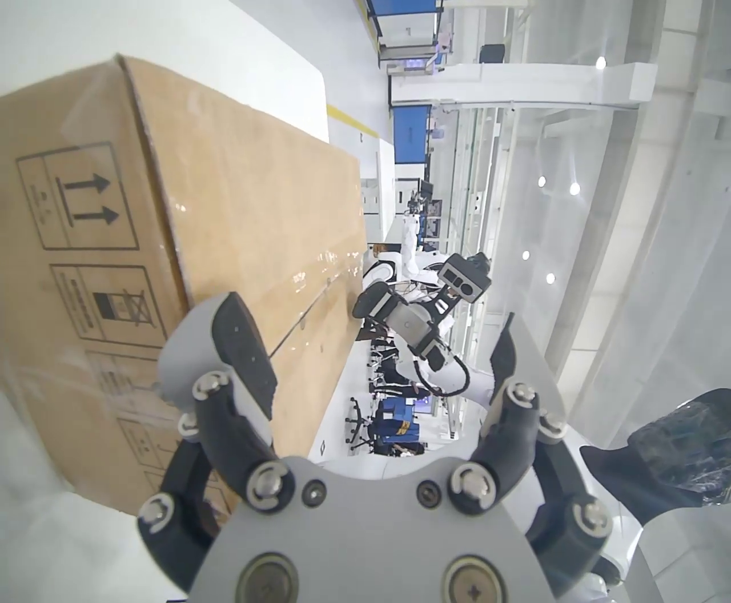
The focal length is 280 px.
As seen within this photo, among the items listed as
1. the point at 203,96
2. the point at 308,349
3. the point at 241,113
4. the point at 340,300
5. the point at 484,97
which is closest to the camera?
the point at 203,96

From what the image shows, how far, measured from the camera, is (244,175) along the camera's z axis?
0.120 meters

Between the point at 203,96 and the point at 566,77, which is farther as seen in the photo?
the point at 566,77

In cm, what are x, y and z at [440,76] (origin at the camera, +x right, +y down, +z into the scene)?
(127.0, -427.8, 501.2)

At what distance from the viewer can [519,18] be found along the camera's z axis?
14.307 ft

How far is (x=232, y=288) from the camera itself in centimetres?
11.6

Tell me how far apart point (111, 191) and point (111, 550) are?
0.318m

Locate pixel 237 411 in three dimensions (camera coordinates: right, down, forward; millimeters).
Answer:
(-37, 30, 73)

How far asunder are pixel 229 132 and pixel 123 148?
4.4cm

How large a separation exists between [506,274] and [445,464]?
23.581 ft

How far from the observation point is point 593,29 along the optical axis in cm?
372.5

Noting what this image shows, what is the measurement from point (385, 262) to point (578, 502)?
2139mm

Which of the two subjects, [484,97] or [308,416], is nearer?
[308,416]

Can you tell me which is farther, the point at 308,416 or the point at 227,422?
the point at 308,416

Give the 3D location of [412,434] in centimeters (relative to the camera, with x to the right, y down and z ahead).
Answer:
(55.0, 186.0, 377.6)

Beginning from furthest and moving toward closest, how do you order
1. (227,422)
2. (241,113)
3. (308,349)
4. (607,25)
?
(607,25) > (308,349) > (241,113) > (227,422)

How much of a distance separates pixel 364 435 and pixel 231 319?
4.395 m

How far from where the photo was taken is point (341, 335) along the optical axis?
1.026 feet

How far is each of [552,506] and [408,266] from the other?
1982 mm

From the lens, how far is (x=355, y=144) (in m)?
3.486

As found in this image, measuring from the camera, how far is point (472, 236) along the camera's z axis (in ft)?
21.569

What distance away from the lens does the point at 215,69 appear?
0.298 m

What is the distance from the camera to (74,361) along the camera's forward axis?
114 millimetres
